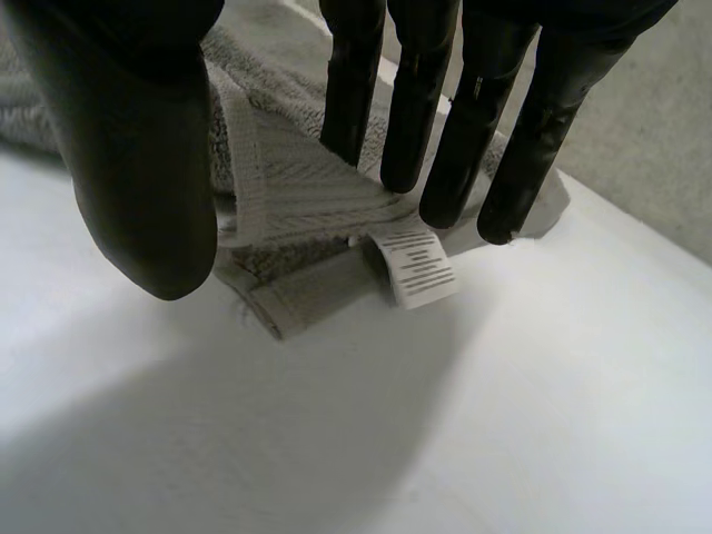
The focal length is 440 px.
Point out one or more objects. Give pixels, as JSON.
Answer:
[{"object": "white label", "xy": [415, 265]}]

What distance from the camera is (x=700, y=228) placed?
0.505 metres

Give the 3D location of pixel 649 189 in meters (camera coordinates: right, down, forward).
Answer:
(0.357, -0.089, 0.522)

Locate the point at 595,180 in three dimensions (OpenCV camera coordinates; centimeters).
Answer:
(30.7, -10.4, 54.9)

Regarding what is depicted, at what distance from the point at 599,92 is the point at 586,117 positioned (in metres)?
0.030

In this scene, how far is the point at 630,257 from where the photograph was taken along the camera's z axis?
444mm

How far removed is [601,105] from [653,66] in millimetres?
61

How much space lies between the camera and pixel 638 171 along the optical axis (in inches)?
20.59

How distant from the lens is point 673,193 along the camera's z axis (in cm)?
51.0

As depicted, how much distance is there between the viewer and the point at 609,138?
20.86 inches

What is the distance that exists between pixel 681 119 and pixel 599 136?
8.2cm

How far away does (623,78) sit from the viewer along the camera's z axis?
0.505 m

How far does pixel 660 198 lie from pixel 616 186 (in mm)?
48

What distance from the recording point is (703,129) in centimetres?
48.0

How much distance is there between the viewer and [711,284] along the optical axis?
18.31 inches
